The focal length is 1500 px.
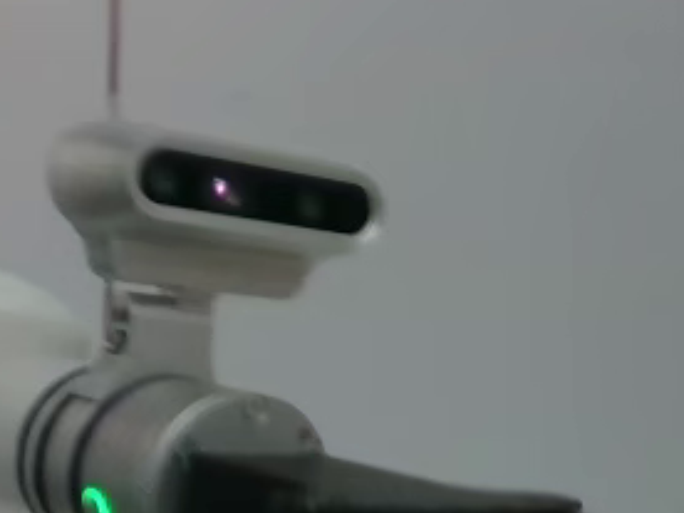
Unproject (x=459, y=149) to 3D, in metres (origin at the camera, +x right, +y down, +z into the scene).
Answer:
(0.070, -0.064, 0.901)

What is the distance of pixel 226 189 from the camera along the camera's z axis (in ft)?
1.513

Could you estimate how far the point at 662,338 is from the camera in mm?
946

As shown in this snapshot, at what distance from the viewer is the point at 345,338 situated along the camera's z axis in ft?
2.957

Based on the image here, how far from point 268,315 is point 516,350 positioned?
157mm

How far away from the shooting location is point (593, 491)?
0.951 m

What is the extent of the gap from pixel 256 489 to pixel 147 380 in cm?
7.8

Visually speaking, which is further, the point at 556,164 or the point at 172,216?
the point at 556,164

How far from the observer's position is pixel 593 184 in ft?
3.026

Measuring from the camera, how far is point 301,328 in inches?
35.20

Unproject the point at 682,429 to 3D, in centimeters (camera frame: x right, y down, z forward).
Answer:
(22.2, 11.3, 95.9)

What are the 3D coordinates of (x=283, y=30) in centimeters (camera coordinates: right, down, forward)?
(-3.2, -12.7, 86.9)

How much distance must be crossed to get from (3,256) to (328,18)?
22.4 centimetres

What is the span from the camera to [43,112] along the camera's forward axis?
848 mm

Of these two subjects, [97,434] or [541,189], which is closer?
[97,434]

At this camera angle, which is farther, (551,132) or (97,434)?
(551,132)

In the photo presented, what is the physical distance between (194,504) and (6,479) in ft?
0.280

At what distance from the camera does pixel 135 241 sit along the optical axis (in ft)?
1.525

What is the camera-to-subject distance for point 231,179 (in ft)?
1.506

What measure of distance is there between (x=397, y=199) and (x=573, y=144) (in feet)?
0.379

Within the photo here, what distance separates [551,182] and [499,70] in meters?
0.075
